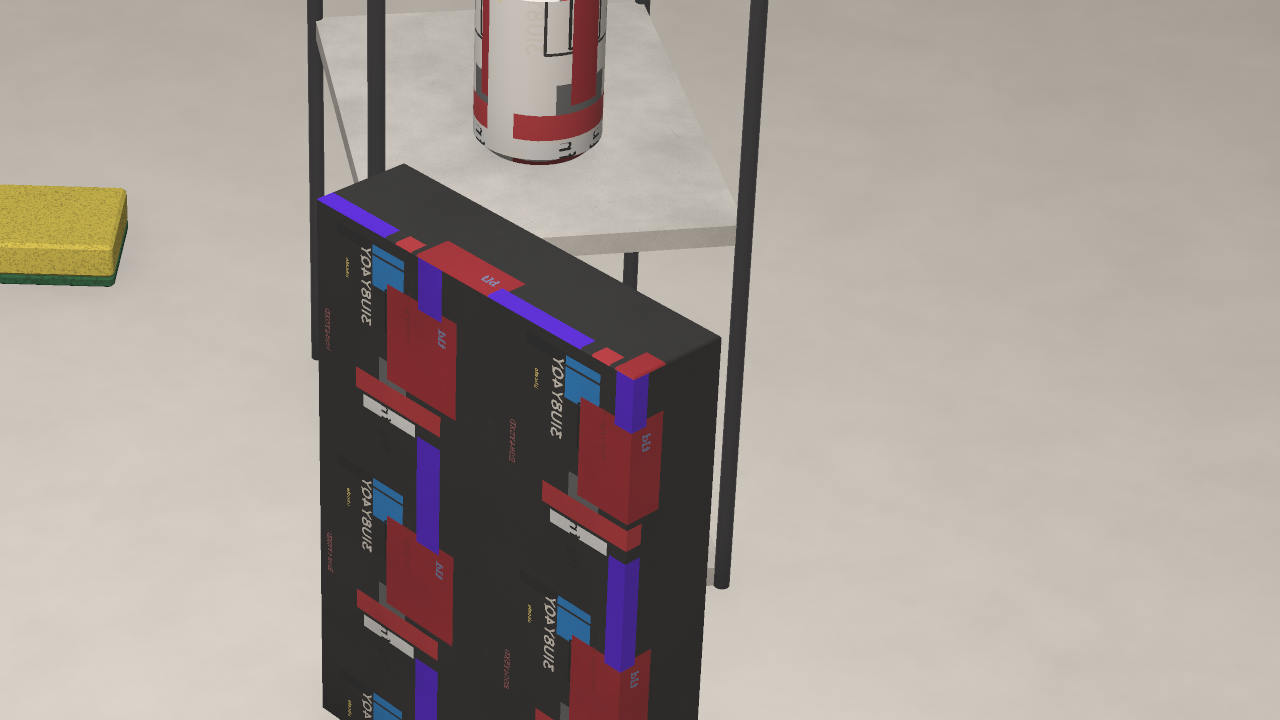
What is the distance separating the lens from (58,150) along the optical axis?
2.065 metres

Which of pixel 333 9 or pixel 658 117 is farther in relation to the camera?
pixel 333 9

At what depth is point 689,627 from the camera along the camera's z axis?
1.440 m

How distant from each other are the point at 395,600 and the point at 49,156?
636 mm

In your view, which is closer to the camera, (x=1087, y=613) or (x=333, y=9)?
(x=1087, y=613)

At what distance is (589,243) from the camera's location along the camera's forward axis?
62.21 inches

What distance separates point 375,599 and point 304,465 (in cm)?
25.7

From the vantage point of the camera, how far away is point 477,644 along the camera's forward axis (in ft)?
4.878

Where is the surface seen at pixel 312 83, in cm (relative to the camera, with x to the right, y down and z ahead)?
(-17.3, -14.6, 177.9)

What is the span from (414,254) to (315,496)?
1.190 feet

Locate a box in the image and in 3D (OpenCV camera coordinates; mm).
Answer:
(503, 471), at (-58, 47, 1427)

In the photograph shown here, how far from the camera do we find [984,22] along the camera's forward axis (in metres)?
2.272

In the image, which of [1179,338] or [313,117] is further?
[1179,338]

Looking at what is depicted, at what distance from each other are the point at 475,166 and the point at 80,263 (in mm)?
376

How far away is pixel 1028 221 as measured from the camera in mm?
2038

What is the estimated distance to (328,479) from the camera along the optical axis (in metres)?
1.527

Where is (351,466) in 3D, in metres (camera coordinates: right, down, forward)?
(-0.130, 0.048, 1.510)

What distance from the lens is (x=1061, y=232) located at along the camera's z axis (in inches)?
79.84
